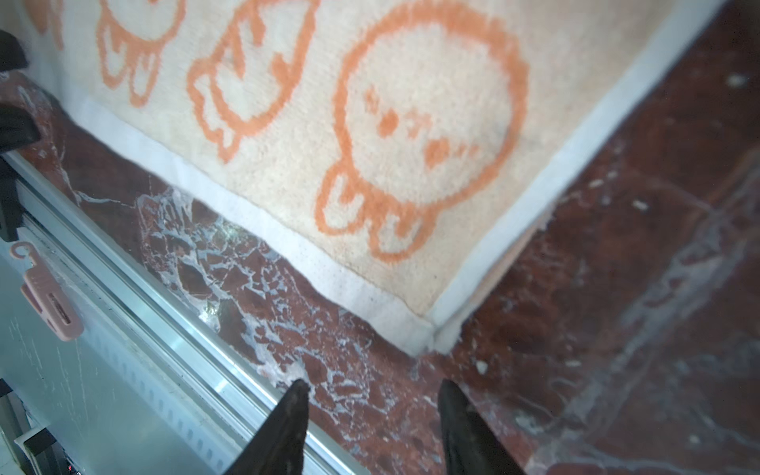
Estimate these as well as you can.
planar fingertip move to the lettered towel @ <386, 132> (cm; count right and down as positive): +0.6, -7.8
depth of the lettered towel @ <386, 132> (cm): 7.8
